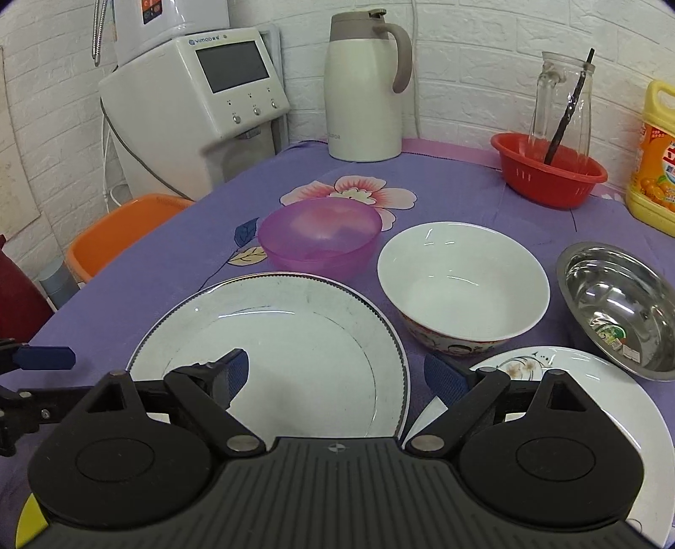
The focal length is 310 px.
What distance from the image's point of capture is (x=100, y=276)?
290 mm

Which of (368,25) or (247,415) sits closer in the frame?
(247,415)

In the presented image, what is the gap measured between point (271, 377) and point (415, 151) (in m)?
0.46

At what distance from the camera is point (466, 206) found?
1.128 feet

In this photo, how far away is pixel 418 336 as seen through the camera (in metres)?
0.18

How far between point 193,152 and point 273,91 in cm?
20.2

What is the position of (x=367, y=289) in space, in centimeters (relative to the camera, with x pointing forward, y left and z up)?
(24.5, -2.3, -1.2)

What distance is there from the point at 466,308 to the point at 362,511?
0.19m

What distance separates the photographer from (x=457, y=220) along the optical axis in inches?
12.58

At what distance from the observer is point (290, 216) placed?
0.888 feet

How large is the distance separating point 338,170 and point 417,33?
0.965 feet

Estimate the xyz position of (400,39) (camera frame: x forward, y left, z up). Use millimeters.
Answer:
(336, -86, 322)

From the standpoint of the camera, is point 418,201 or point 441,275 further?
point 418,201

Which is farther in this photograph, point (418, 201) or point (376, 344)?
point (418, 201)

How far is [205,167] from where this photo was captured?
522mm

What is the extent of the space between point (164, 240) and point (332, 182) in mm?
229

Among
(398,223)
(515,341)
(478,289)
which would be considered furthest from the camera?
(398,223)

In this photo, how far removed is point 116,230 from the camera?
59.3 cm

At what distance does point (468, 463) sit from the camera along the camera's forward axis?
1.86 inches

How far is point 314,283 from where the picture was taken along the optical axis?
21.2 cm

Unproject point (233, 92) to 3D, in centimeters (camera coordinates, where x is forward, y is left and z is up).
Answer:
(47.0, 18.6, 32.3)

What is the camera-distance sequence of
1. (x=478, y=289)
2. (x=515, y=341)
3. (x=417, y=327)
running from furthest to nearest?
1. (x=478, y=289)
2. (x=515, y=341)
3. (x=417, y=327)

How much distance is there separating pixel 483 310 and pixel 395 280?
68 mm
